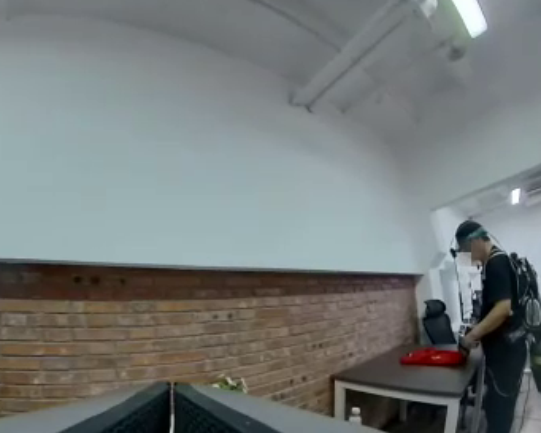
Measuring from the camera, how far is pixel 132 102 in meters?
1.060

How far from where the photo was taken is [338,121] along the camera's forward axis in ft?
8.040

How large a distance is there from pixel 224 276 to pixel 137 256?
500mm

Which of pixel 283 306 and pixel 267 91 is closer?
pixel 283 306

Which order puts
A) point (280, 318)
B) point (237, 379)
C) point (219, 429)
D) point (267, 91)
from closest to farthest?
point (219, 429), point (237, 379), point (280, 318), point (267, 91)

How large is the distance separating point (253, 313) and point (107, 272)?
2.560 feet

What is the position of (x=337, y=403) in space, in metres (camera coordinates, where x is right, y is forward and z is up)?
(0.539, 1.383, -1.193)

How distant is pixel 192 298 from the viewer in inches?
40.83

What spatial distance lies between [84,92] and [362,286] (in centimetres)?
228.7

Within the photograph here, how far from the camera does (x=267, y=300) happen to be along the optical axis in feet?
4.332

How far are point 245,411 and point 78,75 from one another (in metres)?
1.493

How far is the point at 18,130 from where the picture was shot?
637 millimetres

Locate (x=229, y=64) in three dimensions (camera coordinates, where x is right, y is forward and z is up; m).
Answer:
(-0.234, 1.719, 1.149)

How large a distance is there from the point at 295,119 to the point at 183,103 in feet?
3.106

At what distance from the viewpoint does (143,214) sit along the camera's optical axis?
890 millimetres

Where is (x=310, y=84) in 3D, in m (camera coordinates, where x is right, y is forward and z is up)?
(0.346, 1.884, 1.004)

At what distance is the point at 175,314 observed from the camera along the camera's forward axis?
95.4 cm

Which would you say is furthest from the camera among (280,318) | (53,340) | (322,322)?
(322,322)

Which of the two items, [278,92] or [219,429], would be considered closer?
[219,429]

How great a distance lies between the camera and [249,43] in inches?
70.91

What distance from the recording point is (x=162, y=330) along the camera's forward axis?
2.914ft

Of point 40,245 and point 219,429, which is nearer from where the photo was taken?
point 219,429

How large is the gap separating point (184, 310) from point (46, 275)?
63.8 centimetres
